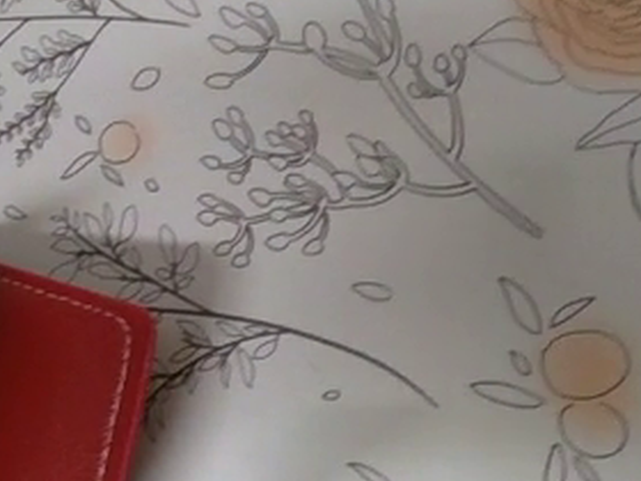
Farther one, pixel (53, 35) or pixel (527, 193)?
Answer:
Pixel (53, 35)
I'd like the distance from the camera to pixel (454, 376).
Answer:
15.6 centimetres
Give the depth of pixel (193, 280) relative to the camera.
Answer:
17.0 centimetres
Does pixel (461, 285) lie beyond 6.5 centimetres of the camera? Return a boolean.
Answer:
True
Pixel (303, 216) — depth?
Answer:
16.5 centimetres
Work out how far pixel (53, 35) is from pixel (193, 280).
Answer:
6.2 centimetres
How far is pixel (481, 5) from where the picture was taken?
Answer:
16.0 centimetres
